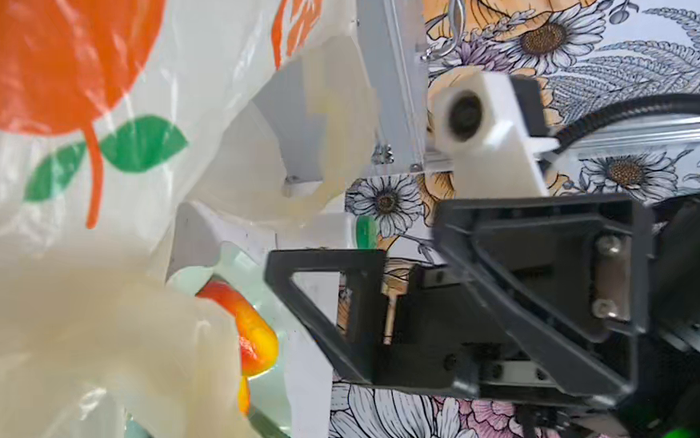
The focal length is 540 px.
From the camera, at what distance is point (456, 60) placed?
2.690ft

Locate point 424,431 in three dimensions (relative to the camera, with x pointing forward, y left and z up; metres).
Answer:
(0.837, -0.106, -0.307)

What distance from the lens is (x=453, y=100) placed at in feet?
0.917

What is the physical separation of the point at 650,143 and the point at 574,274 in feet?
2.770

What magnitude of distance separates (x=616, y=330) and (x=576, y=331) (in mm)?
14

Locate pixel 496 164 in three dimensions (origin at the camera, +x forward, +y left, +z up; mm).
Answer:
(267, -64, 22)

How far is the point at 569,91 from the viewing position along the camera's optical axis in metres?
0.883

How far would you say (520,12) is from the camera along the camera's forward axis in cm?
74.3

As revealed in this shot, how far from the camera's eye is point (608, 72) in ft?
2.774

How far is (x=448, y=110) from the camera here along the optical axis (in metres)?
0.282

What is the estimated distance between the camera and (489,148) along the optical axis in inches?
10.47

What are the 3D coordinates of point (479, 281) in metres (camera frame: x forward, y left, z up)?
(0.178, -0.038, -0.019)

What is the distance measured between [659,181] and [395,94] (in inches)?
22.56

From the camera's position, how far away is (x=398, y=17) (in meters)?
0.469

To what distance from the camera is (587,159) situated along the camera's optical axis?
3.131 ft
